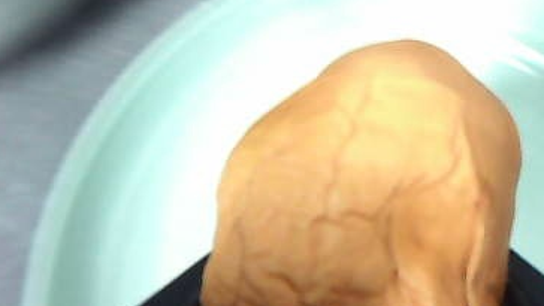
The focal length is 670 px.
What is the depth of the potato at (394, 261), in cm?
9.9
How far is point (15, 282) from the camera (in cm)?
22.9
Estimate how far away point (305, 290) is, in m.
0.091
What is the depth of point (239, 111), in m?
0.217
